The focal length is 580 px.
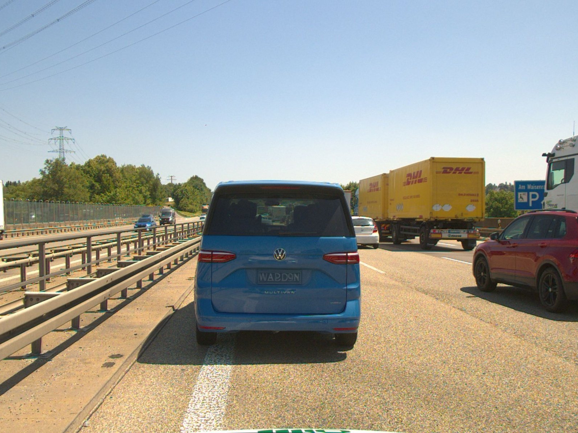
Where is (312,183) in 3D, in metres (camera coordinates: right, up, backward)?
(0.25, 0.34, -6.21)

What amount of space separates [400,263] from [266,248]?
13412mm

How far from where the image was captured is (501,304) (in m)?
10.3

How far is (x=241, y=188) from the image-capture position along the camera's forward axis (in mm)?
6124

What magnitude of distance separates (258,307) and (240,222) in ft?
2.90

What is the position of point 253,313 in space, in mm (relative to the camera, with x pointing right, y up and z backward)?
(-370, -966, -6123)

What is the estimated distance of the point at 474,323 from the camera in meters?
8.44

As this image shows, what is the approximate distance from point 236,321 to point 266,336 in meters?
0.36

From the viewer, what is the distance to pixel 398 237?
32256mm

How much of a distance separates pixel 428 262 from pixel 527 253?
8981mm

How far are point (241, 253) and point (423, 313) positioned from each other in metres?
4.18

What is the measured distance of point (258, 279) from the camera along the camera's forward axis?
605 centimetres

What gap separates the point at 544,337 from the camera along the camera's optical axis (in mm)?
7558

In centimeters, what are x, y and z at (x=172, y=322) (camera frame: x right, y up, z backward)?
(-163, -141, -810)

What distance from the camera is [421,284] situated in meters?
13.1

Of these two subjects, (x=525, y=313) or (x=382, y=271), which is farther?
(x=382, y=271)

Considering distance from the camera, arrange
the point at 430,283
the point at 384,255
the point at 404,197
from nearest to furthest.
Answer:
the point at 430,283
the point at 384,255
the point at 404,197

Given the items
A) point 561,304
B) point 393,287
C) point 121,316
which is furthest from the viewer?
point 393,287

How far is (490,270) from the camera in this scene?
12.1m

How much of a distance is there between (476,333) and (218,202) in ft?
12.7

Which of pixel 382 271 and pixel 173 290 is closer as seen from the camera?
pixel 173 290

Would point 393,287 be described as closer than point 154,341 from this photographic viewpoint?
No

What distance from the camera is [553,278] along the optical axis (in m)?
9.82
